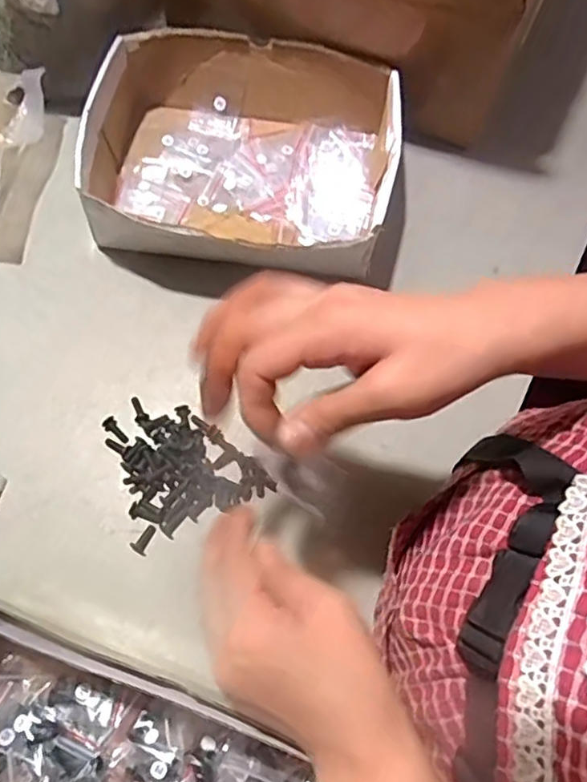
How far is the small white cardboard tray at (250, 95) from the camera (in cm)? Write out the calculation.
Edge pixels: (80, 129), (399, 172)
Physical size ≈ 27.4 cm
Size in pixels = √((399 − 80)² + (172 − 129)²) = 322 px
Focal length ≈ 620 px
Depth = focal length × physical size / size in pixels = 620 × 27.4 / 322 = 52.8 cm
